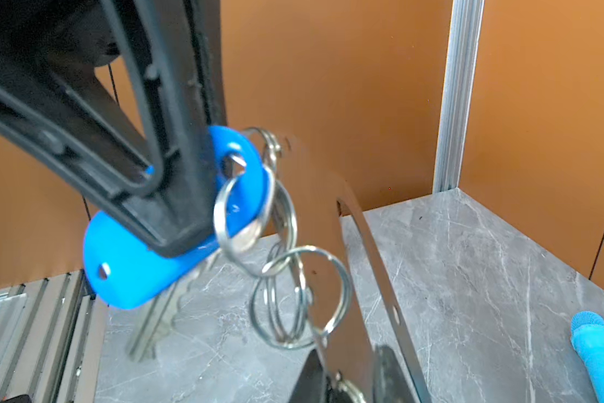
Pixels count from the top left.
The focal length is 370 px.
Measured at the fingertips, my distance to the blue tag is 6 cm.
